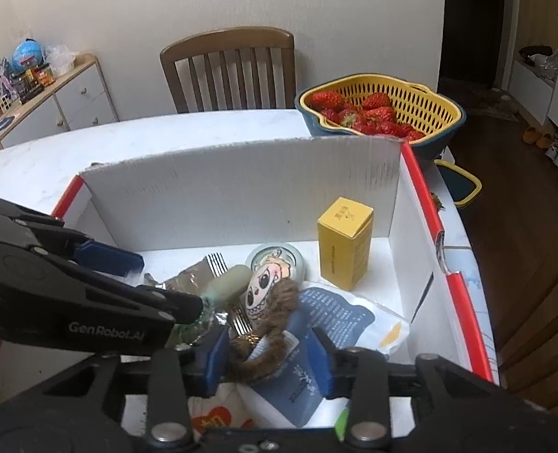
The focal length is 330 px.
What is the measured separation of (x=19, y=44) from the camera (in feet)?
3.097

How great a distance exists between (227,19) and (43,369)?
1.168 meters

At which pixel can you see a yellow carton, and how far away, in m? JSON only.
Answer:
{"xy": [344, 243], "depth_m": 0.236}

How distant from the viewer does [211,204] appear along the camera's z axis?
0.961ft

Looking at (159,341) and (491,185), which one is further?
(491,185)

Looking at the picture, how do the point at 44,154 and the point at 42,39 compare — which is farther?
the point at 42,39

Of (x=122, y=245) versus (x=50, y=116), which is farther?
(x=50, y=116)

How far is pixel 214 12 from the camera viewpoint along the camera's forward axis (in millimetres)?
993

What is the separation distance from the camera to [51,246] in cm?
16.5

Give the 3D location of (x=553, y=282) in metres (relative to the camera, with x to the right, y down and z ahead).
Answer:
(0.413, 0.073, 0.380)

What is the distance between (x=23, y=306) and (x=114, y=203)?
22.5cm

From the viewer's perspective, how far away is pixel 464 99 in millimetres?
2161

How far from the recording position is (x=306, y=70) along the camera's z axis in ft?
3.720

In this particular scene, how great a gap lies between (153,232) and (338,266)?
0.590 feet

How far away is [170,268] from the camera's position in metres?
0.316

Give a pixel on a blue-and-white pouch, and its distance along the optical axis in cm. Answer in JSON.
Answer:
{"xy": [332, 314], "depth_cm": 21.0}

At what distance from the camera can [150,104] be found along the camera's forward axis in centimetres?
126.2

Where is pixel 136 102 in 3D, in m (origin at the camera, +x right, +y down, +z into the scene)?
(-0.581, -0.525, 1.252)

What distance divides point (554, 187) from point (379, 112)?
1830 millimetres
